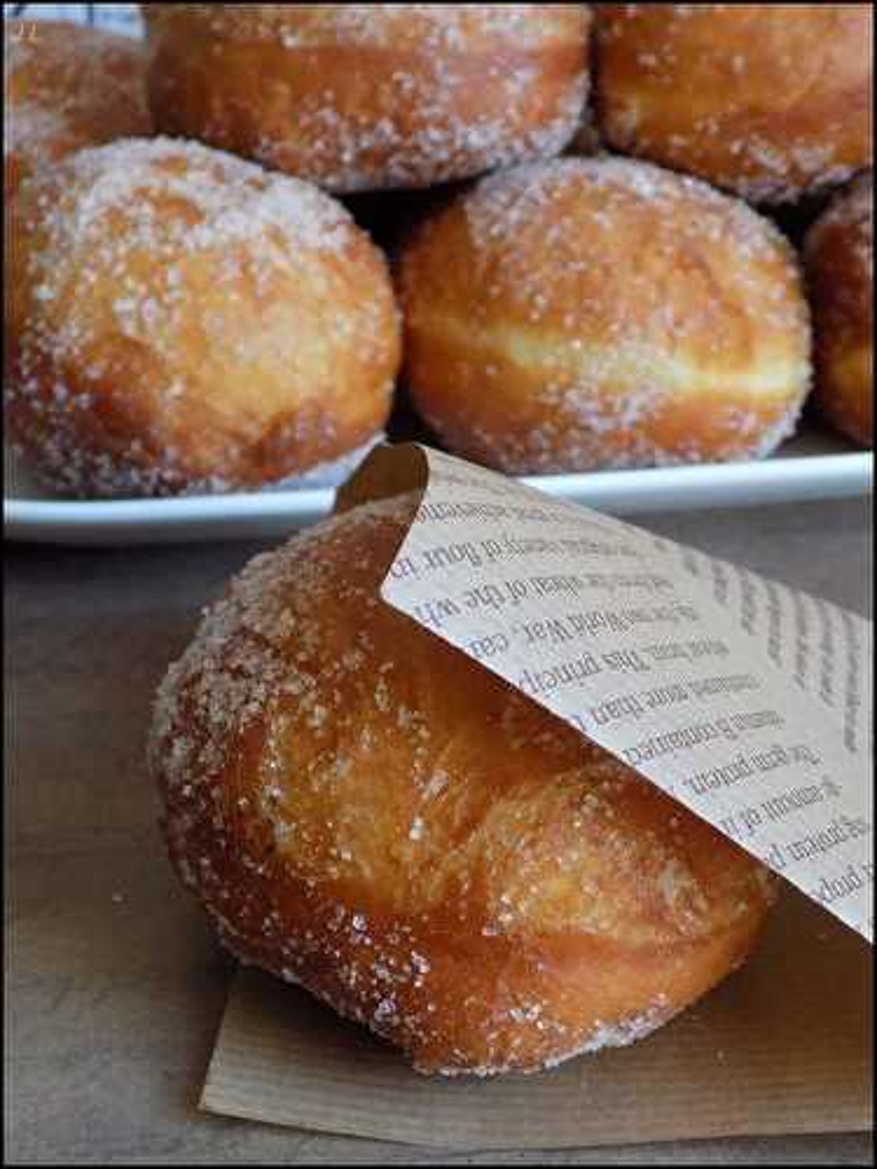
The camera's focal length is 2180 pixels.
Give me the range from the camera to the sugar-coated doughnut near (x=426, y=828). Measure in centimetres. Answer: Approximately 28.9 centimeters
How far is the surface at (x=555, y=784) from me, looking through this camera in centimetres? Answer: Approximately 29.0 centimeters
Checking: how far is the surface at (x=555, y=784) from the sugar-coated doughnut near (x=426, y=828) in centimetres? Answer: Approximately 1.8 centimeters
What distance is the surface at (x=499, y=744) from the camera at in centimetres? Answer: Approximately 29.1 centimeters
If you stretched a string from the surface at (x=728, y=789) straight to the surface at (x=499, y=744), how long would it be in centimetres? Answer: Approximately 3.3 centimeters
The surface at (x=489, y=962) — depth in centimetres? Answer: Approximately 29.0 centimeters
